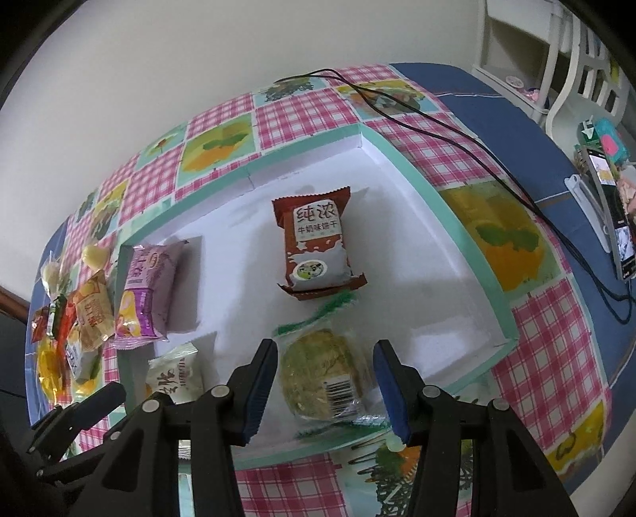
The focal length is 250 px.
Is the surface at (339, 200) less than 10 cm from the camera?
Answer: Nope
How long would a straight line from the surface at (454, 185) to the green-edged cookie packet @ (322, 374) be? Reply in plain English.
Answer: Straight line: 19.9 cm.
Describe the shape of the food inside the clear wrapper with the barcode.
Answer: It is round and fairly flat, like a disc.
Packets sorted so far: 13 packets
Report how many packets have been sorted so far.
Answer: 13 packets have been sorted so far.
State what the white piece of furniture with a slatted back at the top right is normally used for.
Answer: sitting on
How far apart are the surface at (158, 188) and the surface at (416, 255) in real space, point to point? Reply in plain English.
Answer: roughly 33.3 cm
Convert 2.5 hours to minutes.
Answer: 150 minutes
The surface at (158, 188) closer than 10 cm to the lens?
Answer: Nope
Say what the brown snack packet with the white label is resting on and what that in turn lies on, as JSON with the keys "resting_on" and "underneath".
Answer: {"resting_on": "white board with a green border", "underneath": "pink checked tablecloth with fruit pictures"}
